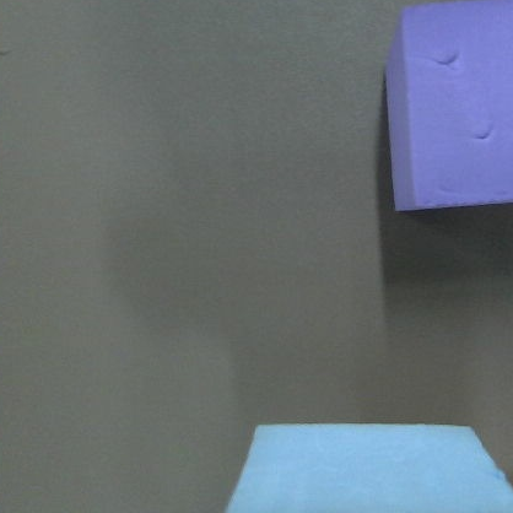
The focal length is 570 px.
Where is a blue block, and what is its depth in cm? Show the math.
Pixel: (304, 469)
Opposite edges: (244, 468), (498, 468)
Size in pixels = 498 - 244 = 254 px
Actual size ~ 6.0 cm
Depth = focal length * actual size / size in pixels = 570 * 6.0 / 254 = 13.5 cm
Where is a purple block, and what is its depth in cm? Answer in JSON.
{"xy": [503, 114], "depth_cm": 16.2}
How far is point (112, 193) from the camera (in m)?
0.226
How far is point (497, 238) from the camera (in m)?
0.222
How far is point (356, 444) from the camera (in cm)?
14.6
